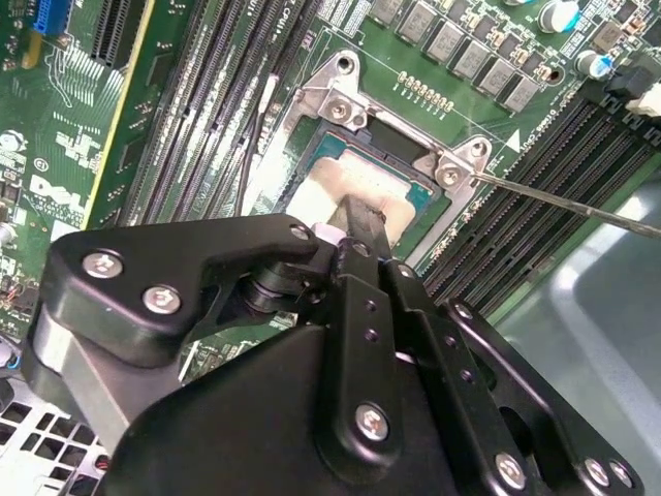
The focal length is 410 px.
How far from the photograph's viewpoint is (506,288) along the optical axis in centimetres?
17.9

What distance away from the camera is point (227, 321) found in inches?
4.10

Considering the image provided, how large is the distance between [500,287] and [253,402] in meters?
0.143

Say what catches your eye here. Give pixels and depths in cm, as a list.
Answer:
- cpu (333, 184): 14.9 cm

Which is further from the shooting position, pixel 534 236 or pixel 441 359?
pixel 534 236

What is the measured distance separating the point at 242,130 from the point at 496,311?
135 millimetres

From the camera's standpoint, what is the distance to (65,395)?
76 millimetres

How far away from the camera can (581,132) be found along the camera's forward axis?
0.146 meters

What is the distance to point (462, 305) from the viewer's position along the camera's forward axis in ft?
0.419

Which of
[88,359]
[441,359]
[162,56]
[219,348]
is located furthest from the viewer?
[219,348]

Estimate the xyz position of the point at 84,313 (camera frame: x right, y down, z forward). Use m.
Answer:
(-0.040, 0.011, 0.066)

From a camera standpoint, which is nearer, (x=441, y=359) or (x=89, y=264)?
(x=89, y=264)

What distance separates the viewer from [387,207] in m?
0.154

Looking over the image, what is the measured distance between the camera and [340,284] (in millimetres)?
101

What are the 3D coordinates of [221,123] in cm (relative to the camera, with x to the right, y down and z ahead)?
(-3.8, -4.3, 14.5)

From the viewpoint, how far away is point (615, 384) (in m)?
0.134

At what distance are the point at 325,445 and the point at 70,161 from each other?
149 mm

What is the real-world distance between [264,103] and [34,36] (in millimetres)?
72
